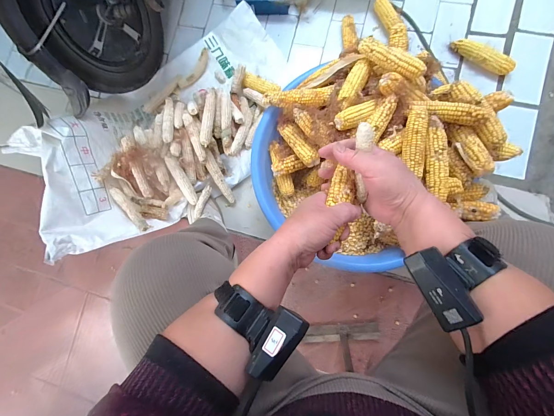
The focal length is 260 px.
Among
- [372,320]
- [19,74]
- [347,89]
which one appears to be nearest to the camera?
[347,89]

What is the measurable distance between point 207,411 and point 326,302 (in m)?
0.532

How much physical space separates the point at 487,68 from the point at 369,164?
27.63 inches

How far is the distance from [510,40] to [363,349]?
0.947 metres

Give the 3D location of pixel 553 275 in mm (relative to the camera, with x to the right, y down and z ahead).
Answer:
(342, 84, 323)

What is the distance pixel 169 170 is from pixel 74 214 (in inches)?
10.46

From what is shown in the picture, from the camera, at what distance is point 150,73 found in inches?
32.61

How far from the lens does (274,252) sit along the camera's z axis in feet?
0.952

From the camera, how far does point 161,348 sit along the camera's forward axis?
254mm

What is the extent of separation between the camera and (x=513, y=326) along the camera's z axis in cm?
21.4

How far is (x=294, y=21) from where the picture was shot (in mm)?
809

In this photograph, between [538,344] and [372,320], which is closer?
[538,344]

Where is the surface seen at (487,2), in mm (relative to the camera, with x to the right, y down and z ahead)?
(595, -581, 737)

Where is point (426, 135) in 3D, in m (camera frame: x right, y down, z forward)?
(0.276, -0.133, 0.481)

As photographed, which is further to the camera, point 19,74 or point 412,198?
point 19,74

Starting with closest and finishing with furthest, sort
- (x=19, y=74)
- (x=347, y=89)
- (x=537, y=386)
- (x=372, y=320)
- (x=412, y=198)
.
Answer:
(x=537, y=386)
(x=412, y=198)
(x=347, y=89)
(x=372, y=320)
(x=19, y=74)

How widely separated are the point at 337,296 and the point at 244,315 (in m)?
0.517

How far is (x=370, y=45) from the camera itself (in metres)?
0.511

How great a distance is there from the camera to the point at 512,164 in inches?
27.76

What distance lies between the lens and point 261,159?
631 mm

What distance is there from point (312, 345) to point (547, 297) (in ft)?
1.948

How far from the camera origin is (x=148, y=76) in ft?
2.718

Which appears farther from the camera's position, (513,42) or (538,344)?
(513,42)
